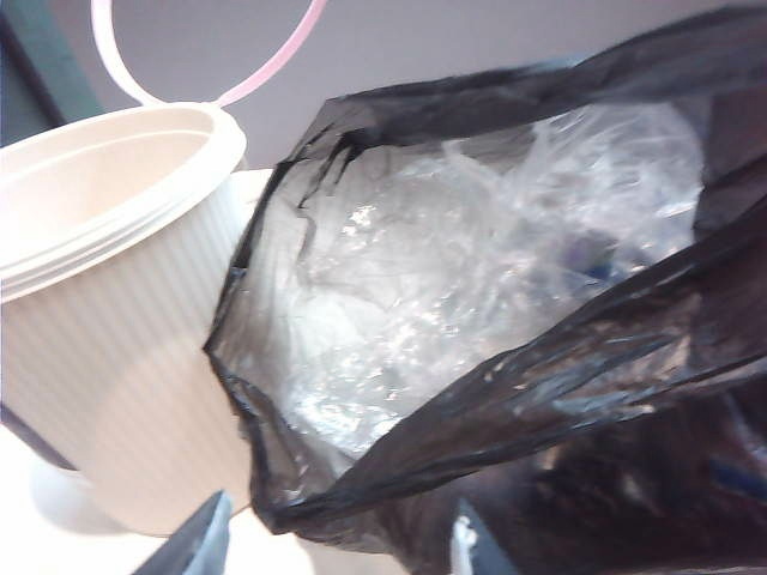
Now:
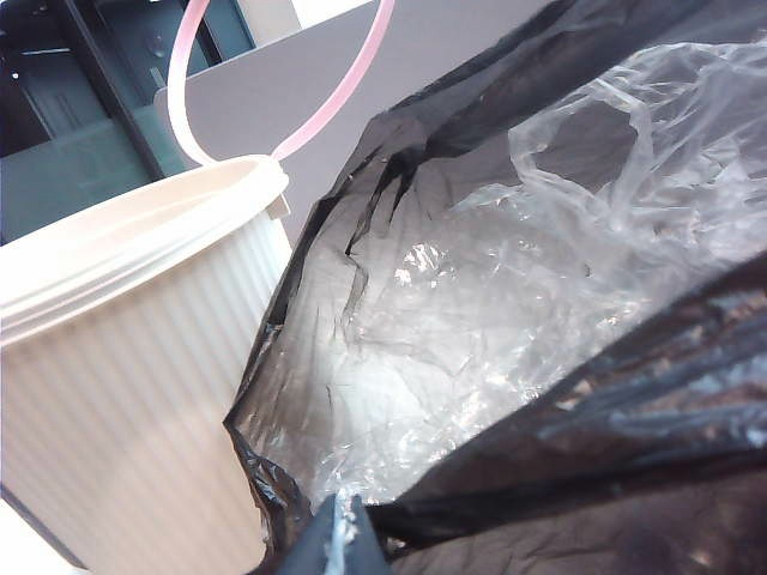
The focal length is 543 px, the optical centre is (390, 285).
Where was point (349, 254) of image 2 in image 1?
[301, 208]
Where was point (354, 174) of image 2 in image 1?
[309, 143]
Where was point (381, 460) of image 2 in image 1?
[330, 376]
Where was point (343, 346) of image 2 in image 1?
[296, 286]
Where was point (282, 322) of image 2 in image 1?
[246, 266]
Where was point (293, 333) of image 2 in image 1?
[255, 275]
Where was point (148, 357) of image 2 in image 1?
[142, 299]
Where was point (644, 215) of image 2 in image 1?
[537, 194]
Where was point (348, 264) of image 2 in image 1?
[300, 217]
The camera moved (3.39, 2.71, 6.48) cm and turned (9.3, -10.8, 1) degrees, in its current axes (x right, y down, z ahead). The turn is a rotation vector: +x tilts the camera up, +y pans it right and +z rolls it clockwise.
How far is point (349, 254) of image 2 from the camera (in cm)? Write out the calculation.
In image 1: (301, 208)
Lens distortion: small
Corrected for the turn = (301, 208) rotated by (-9.3, 10.8, -1) degrees = (404, 298)
Disparity in x = 404 - 349 = 55 px
Pixels from centre = 404 - 390 = 14 px
Depth = (focal length * move right - pixels from centre * move ahead) / disparity = (543 * 3.39 - 14 * 6.48) / 55 = (1840.77 - 90.72) / 55 = 1750.05 / 55 = 31.8 cm
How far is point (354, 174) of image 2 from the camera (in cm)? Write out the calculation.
In image 1: (309, 143)
Lens distortion: small
Corrected for the turn = (309, 143) rotated by (-9.3, 10.8, -1) degrees = (411, 236)
Disparity in y = 236 - 174 = 62 px
Pixels from centre = 236 - 285 = -49 px
Depth = (focal length * move down - pixels from centre * move ahead) / disparity = (543 * 2.71 - (-49) * 6.48) / 62 = (1471.53 - (-317.52)) / 62 = 1789.05 / 62 = 28.9 cm
